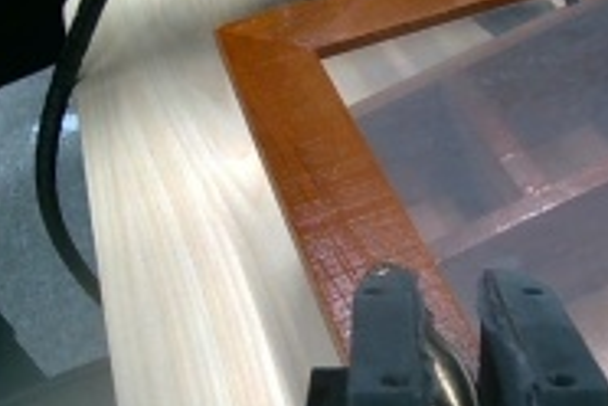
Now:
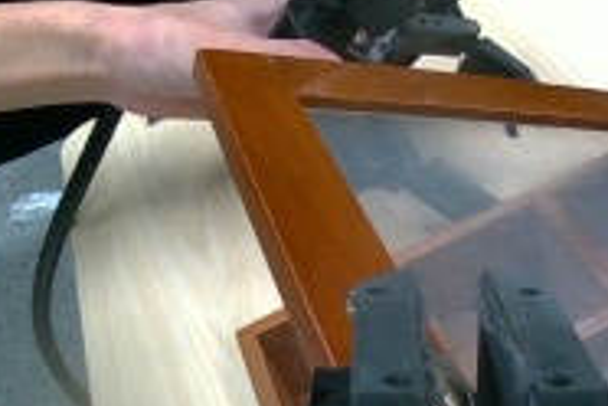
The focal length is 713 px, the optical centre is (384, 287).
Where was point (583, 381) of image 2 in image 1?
on the gripper
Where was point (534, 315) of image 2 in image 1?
on the gripper
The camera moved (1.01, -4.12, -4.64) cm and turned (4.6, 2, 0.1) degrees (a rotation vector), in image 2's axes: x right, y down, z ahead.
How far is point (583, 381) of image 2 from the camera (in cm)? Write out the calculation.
Same point in image 1: it moves with the camera, so can't triangulate
Depth ≈ 7.9 cm
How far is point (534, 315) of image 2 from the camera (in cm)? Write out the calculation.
Same point in image 1: it moves with the camera, so can't triangulate
Depth ≈ 9.2 cm
